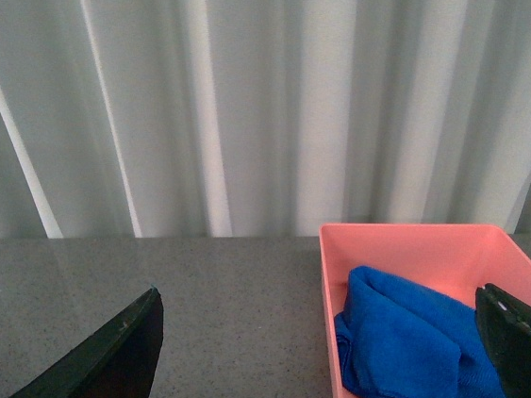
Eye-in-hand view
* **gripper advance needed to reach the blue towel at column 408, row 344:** 19.1cm
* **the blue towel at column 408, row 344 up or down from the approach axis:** Down
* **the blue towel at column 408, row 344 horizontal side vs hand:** Right
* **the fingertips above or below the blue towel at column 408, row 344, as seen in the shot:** Above
